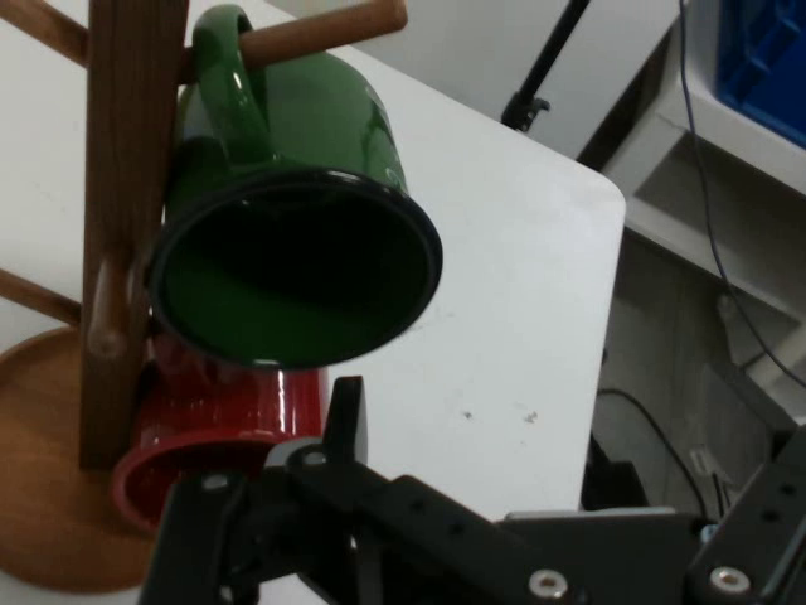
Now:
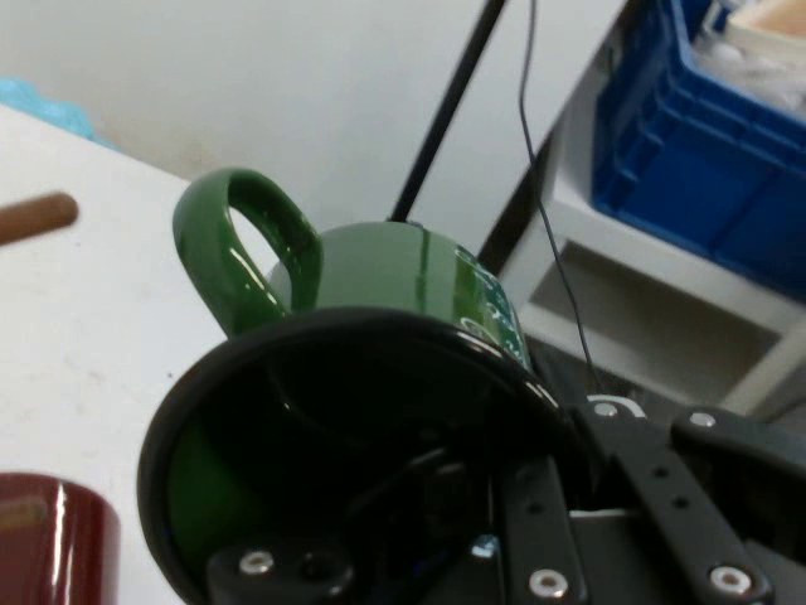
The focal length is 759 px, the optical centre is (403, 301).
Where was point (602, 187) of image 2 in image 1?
[728, 76]
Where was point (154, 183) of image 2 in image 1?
hidden
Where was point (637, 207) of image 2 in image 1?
[763, 99]
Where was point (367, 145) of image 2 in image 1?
[488, 19]
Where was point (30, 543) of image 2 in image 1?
hidden
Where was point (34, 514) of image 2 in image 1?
hidden
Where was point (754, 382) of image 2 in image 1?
out of view
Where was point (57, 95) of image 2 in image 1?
out of view
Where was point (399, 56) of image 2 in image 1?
out of view
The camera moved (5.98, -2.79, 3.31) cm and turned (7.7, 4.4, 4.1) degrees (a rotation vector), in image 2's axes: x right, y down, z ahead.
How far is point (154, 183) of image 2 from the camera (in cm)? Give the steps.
Same point in image 1: hidden, so can't triangulate
Depth by eye ~ 65.2 cm
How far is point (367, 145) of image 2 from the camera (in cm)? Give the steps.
Same point in image 1: (488, 19)
Lens distortion: small
Corrected for the turn = (488, 19) rotated by (-7.7, -4.4, -4.1) degrees = (411, 128)
Parallax in x = 411 - 367 = 44 px
Pixels from centre = 411 - 403 = 8 px
Depth = (focal length * move right - pixels from centre * move ahead) / parallax = (759 * 5.98 - 8 * 3.31) / 44 = (4538.82 - 26.48) / 44 = 4512.34 / 44 = 102.6 cm
